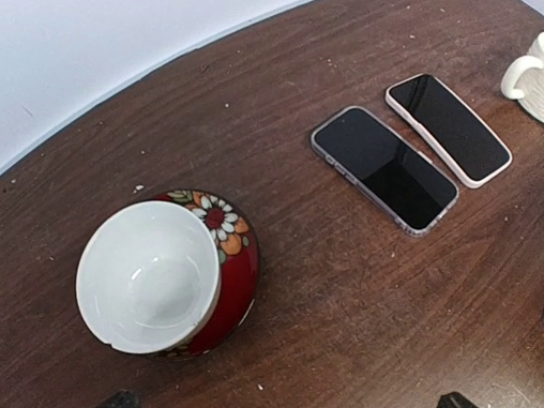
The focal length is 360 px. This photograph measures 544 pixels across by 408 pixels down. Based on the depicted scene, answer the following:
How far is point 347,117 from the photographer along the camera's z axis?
372 mm

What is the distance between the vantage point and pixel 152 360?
28.2 cm

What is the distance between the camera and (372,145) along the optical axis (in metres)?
0.352

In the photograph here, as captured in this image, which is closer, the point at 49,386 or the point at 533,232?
the point at 49,386

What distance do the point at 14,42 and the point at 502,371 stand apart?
0.631m

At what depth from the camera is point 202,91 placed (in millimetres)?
431

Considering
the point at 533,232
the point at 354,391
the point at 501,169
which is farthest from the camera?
the point at 501,169

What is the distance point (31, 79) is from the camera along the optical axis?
39.1 centimetres

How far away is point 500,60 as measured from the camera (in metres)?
0.420

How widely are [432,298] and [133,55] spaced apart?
0.480 meters

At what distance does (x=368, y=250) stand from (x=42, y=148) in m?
0.438

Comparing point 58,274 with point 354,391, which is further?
point 58,274

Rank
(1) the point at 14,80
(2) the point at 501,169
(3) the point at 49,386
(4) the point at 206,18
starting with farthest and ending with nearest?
1. (4) the point at 206,18
2. (1) the point at 14,80
3. (2) the point at 501,169
4. (3) the point at 49,386

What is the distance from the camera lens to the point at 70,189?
0.385 metres

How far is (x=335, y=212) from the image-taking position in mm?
331

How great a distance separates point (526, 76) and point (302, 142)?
0.292 metres

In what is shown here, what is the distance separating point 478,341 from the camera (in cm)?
25.8

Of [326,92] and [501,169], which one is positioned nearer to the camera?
[501,169]

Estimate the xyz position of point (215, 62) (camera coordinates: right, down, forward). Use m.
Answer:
(-0.076, -0.191, 0.458)

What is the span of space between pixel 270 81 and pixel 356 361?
1.072 ft

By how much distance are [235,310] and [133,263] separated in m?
0.095

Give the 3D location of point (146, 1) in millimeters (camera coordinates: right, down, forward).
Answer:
(-168, -271, 411)

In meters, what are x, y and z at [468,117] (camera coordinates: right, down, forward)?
(0.219, -0.101, 0.356)
